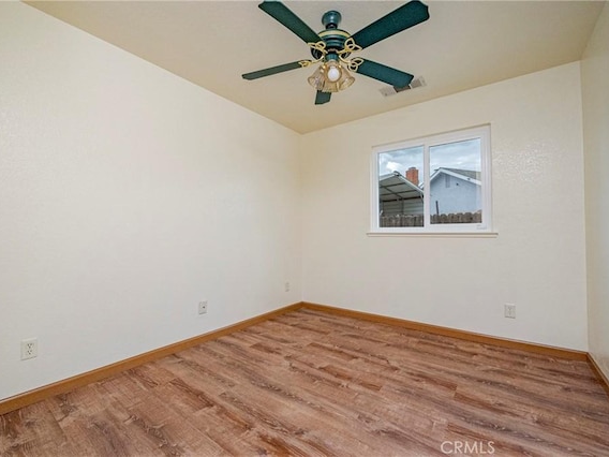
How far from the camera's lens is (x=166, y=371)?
7.06 feet

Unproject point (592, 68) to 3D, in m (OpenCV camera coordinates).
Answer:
(2.03, -1.13, 2.04)

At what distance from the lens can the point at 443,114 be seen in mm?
2930

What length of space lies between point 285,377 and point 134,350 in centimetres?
121

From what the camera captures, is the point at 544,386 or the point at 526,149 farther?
the point at 526,149

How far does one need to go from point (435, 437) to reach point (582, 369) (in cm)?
157

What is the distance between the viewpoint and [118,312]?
7.05 ft

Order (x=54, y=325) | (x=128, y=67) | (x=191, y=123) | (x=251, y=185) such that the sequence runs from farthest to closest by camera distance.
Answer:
(x=251, y=185), (x=191, y=123), (x=128, y=67), (x=54, y=325)

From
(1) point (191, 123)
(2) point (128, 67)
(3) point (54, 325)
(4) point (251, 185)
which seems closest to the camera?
(3) point (54, 325)

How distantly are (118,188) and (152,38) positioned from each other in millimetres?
1111

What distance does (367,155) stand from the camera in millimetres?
3478

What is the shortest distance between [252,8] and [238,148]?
151 centimetres

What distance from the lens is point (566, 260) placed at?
93.3 inches

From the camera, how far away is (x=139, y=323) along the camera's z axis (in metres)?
2.28

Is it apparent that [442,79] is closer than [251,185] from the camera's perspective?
Yes

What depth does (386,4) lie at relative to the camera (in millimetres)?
1748

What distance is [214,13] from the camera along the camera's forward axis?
1.82 meters

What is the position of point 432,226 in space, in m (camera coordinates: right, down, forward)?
(1.36, -0.02, 3.06)

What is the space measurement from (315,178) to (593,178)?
2680mm

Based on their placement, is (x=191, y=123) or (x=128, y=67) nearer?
(x=128, y=67)

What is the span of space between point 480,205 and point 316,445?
2.50 m

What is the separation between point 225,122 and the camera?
2996 mm

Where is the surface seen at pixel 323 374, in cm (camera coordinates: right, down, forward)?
(14, 107, 210)
